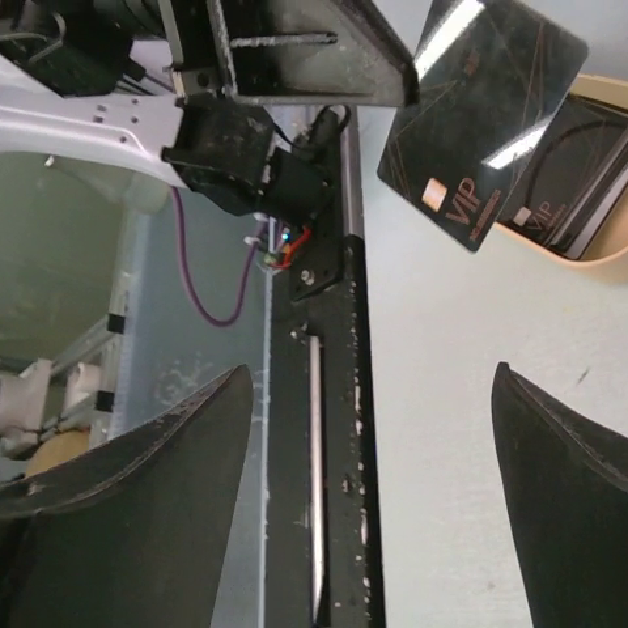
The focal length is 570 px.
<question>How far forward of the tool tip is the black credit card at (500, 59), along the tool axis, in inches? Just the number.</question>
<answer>3.7</answer>
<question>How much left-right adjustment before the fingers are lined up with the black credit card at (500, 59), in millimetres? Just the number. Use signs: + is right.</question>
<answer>41</answer>
